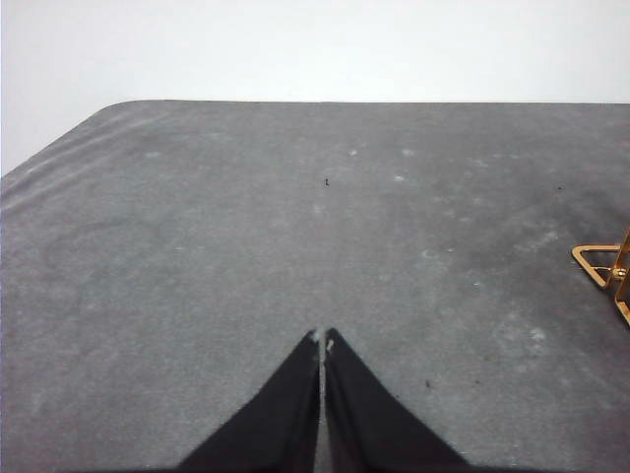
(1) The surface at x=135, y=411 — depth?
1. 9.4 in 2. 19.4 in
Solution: 1
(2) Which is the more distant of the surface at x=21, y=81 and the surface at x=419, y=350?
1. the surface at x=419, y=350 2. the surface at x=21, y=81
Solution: 2
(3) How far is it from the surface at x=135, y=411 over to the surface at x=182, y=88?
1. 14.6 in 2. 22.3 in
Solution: 2
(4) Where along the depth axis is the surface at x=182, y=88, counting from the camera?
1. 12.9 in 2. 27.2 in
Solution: 2
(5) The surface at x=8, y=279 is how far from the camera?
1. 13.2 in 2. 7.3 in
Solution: 1
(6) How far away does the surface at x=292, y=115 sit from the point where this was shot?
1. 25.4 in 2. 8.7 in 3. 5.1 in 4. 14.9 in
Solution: 1
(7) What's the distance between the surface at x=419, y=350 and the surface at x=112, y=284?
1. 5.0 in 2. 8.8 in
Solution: 2
